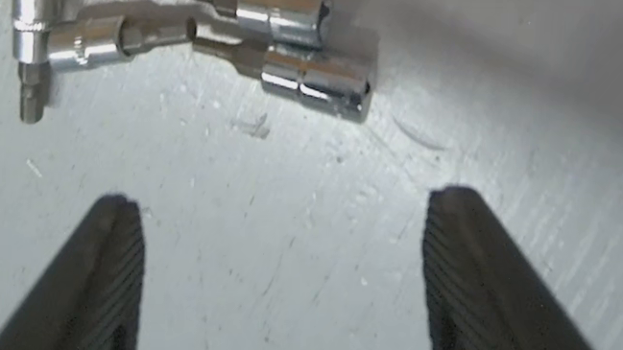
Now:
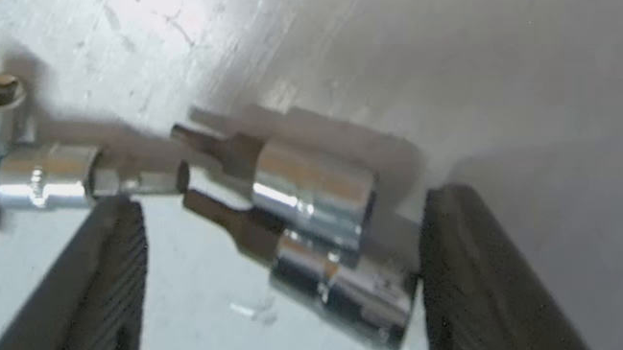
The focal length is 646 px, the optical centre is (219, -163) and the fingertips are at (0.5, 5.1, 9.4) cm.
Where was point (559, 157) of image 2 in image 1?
out of view
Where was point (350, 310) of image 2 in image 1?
[324, 90]
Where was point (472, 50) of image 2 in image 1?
out of view
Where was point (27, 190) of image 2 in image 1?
[72, 53]
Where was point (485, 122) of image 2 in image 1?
out of view
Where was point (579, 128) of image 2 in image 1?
out of view
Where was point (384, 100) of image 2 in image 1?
out of view
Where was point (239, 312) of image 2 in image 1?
[241, 133]
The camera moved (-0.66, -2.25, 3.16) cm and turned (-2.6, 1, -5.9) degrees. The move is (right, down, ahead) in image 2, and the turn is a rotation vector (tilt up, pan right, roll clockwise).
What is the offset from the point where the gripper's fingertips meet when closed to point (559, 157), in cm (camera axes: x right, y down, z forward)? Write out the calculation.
In image 1: out of view, so can't triangulate
Estimated depth ≈ 9.1 cm
Right of the camera ≈ 4.8 cm
Down from the camera ≈ 4.2 cm
From the fingertips = (right, down, depth) − fingertips = (4.8, 4.2, 9.1) − (0.5, 5.1, 9.4) = (4.3, -0.9, -0.3) cm
Between the fingers? maybe
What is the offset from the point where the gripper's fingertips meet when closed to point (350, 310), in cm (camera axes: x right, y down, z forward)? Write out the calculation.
In image 1: (324, 90)
Lens distortion: small
Corrected for the turn = (324, 90) rotated by (2.6, -1, 5.9) degrees = (286, 65)
Shift in y = 65 − 310 = -245 px
Pixels from centre = 65 − (-163) = 228 px
Depth = (focal length × move down − pixels from centre × move ahead) / shift = (646 × (-2.25) − 228 × 3.16) / (-245) = (-1453.5 − 720.48) / (-245) = -2173.98 / (-245) = 8.9 cm
Right of the camera ≈ 1.8 cm
Down from the camera ≈ 6.1 cm
From the fingertips = (right, down, depth) − fingertips = (1.8, 6.1, 8.9) − (0.5, 5.1, 9.4) = (1.3, 1.0, -0.5) cm
Between the fingers? yes
